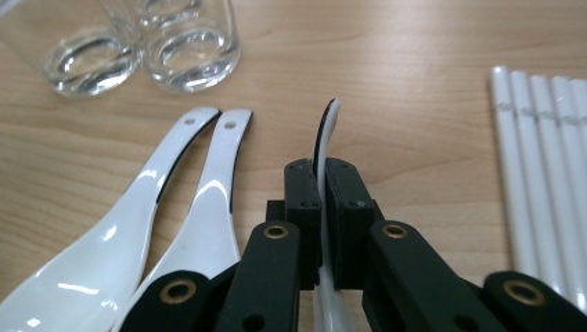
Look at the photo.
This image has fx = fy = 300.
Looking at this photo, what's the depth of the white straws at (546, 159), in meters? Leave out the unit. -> 0.129
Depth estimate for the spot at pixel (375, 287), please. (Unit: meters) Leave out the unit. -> 0.071
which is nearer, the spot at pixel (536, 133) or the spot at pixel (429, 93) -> spot at pixel (536, 133)
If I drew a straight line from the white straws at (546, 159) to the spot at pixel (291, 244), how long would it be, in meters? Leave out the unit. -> 0.128
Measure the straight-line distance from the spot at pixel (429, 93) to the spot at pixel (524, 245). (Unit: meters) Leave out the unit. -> 0.089
